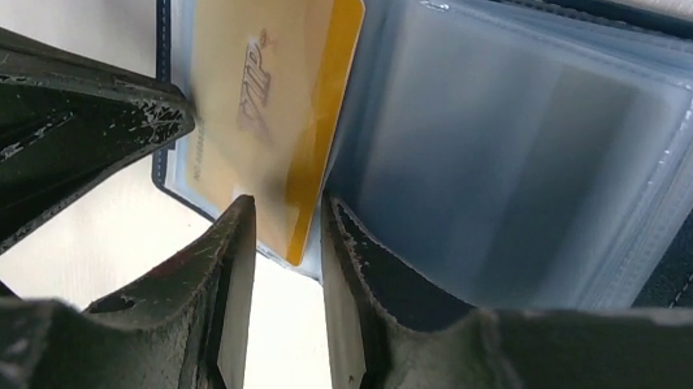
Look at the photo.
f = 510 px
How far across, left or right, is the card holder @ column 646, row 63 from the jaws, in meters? Right 0.067 m.
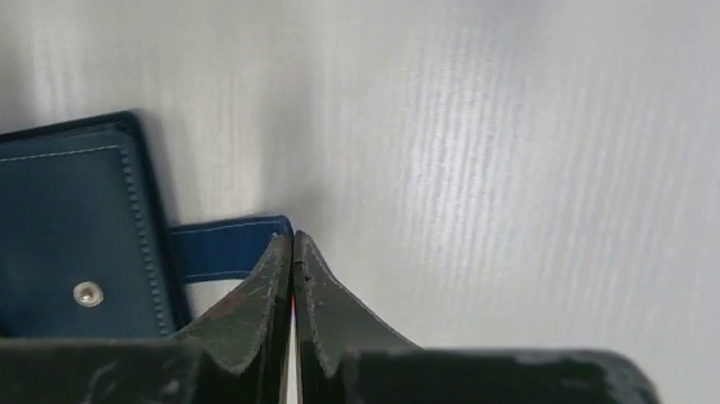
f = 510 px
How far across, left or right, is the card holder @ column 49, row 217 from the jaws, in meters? Left 0.078 m.
